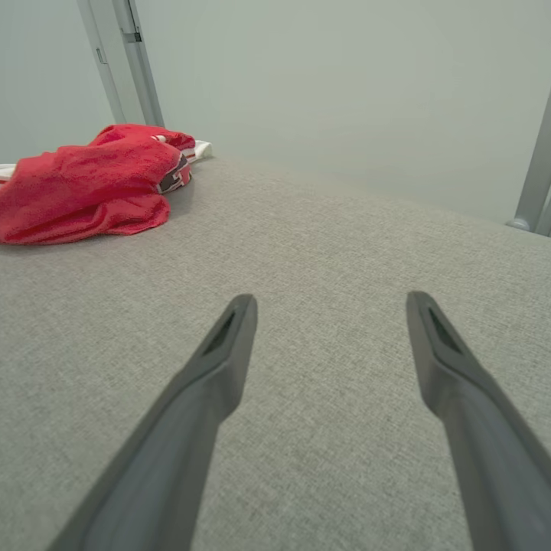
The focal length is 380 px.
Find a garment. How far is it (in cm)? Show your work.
Location: (73, 184)
Opposite edges: (78, 145), (90, 236)
Span in pixels = sqrt((90 - 78)^2 + (236 - 145)^2) = 92 px
Real span: about 7.5 cm
Distance from the camera = focal length * real span / span in pixels = 380 * 7.5 / 92 = 31.0 cm
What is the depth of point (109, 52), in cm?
98.9
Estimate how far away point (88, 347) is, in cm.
22.1
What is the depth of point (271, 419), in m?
0.17
